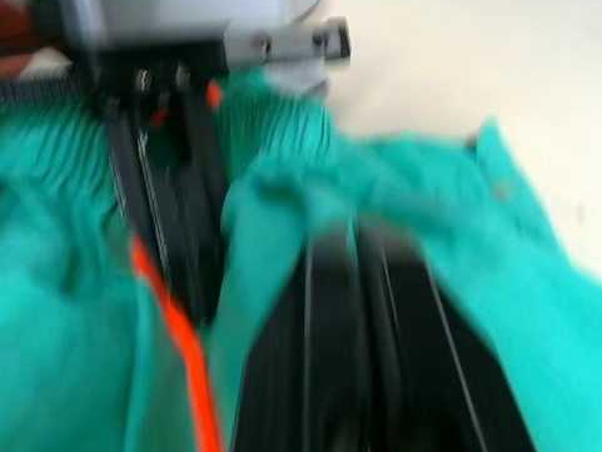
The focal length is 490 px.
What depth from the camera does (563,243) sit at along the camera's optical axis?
197mm

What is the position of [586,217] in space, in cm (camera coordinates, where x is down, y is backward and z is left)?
(-0.4, -20.7, -12.5)

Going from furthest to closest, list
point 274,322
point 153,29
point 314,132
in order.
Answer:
1. point 314,132
2. point 153,29
3. point 274,322

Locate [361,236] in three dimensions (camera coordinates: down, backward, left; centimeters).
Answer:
(0.2, -8.0, -1.0)

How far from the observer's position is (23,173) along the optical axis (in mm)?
149

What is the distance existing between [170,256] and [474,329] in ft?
0.273

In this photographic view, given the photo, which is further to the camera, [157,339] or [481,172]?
[481,172]

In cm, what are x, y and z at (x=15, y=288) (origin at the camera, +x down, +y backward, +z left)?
(1.6, -12.5, 7.2)

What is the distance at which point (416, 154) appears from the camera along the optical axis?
19.6 centimetres

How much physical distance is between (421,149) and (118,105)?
122 millimetres

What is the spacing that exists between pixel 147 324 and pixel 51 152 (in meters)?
0.067

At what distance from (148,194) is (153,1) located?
48 millimetres

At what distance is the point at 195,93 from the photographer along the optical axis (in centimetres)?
13.3

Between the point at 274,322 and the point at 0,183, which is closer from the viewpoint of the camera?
the point at 274,322

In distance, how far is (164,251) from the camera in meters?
0.127

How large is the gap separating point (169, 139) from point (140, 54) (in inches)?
0.95

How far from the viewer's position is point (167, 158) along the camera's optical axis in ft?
0.437

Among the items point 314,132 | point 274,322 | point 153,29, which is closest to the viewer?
point 274,322

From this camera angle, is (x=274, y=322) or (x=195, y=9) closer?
(x=274, y=322)

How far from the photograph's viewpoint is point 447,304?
0.223ft

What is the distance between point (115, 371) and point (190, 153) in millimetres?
59

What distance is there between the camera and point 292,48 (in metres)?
0.146

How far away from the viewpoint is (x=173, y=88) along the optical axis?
0.129 m
